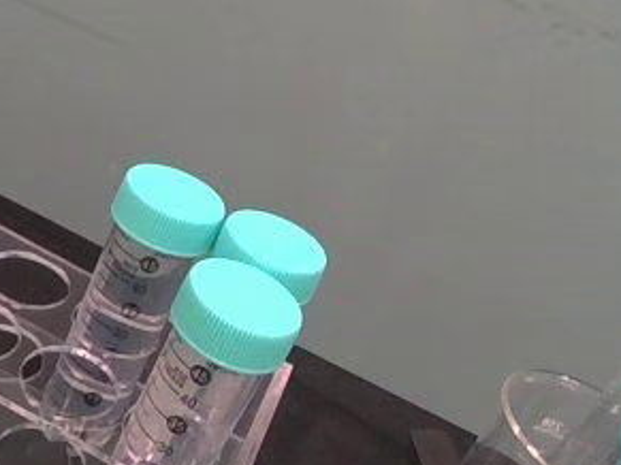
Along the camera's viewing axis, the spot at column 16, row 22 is 77.7cm out.
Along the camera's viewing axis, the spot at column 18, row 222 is 42.5cm out.
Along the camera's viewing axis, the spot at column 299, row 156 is 78.9cm out.
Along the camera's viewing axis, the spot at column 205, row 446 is 23.4cm out.
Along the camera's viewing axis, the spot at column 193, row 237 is 25.1cm out.
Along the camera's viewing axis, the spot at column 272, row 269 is 24.5cm out.
